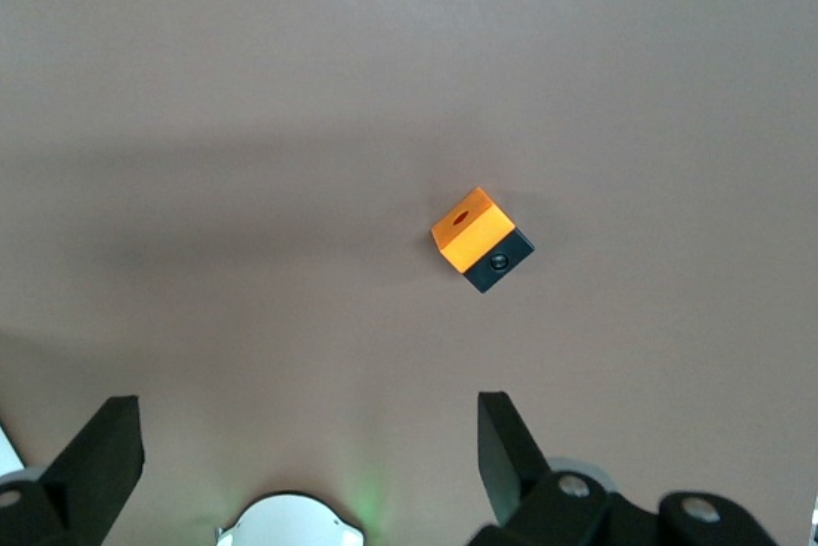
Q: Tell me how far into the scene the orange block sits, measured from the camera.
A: about 56.2 cm
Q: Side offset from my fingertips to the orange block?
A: 14.2 cm to the right
